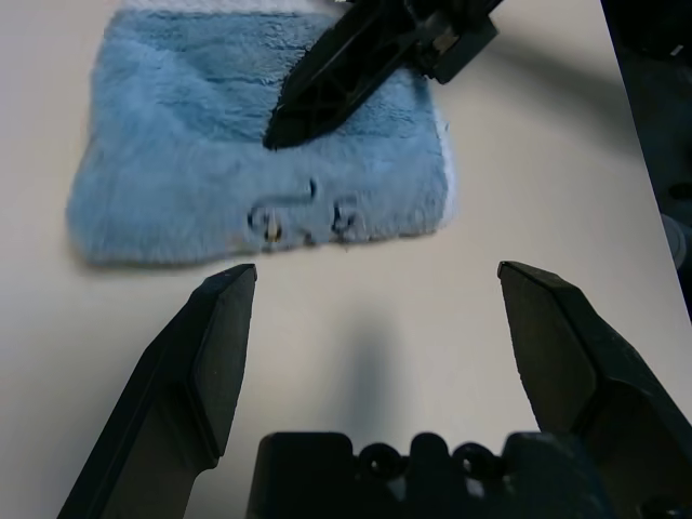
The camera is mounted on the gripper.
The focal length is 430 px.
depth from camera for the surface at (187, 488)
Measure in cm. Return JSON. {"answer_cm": 8.1}
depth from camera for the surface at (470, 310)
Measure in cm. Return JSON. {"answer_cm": 20.5}
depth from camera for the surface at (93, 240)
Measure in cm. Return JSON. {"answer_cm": 17.1}
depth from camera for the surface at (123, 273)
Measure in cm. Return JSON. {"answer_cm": 17.4}
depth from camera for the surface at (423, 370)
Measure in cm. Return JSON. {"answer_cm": 18.4}
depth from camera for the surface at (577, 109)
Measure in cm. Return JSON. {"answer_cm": 31.0}
